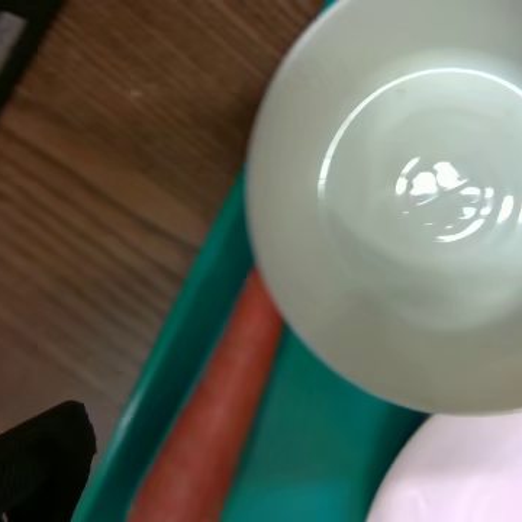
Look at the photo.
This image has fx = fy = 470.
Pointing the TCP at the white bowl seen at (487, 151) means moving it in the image up.
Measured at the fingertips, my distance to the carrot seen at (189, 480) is 0.090 m.
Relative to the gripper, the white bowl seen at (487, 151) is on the right.
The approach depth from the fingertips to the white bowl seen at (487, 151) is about 0.086 m.
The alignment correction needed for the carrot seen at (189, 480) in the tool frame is 0.044 m left and 0.067 m down.
